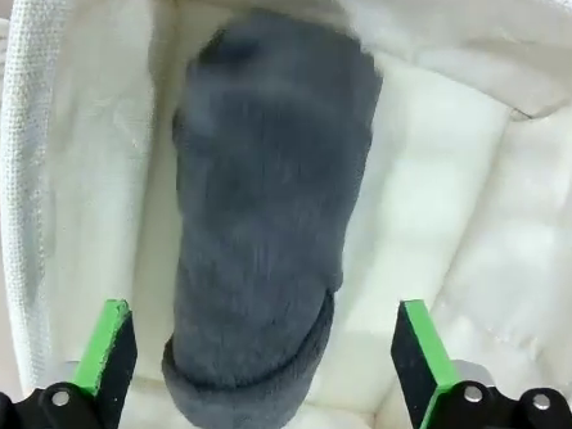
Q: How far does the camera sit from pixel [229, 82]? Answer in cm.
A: about 15.1cm
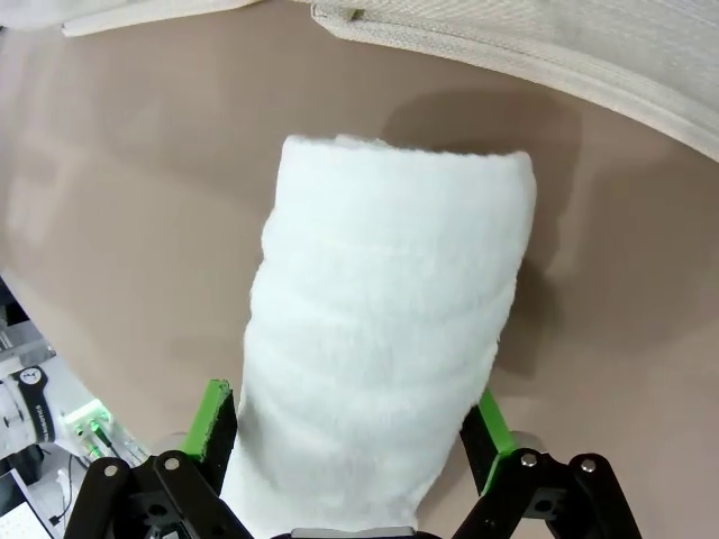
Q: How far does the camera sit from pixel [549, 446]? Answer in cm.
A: about 14.7cm
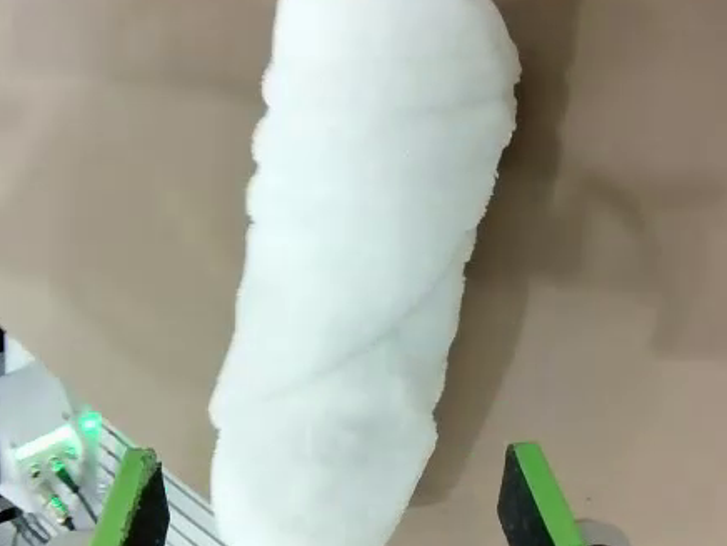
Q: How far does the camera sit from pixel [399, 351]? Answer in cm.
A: about 17.6cm
